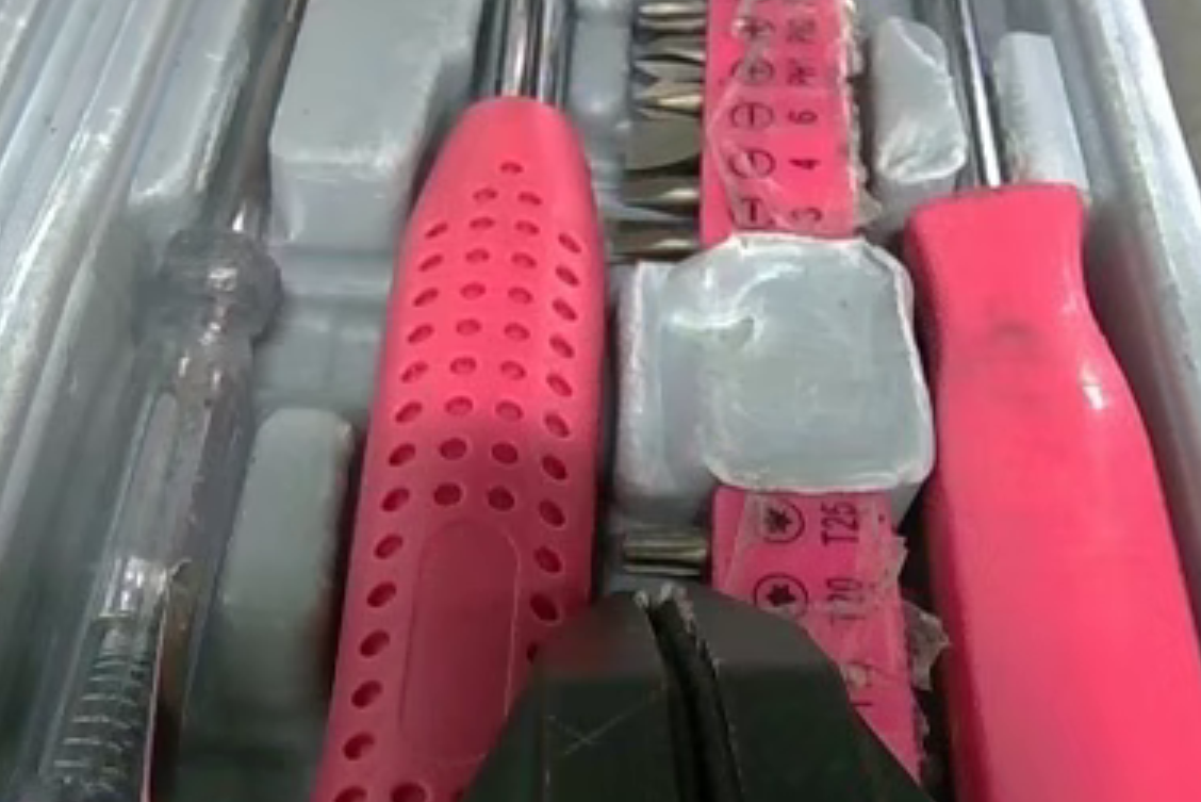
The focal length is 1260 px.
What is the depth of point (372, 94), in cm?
13.6
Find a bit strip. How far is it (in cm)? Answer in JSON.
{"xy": [771, 126], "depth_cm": 13.3}
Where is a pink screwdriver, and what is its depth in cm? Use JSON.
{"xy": [1068, 637], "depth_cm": 9.8}
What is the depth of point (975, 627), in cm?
10.2
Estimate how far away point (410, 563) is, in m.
0.102
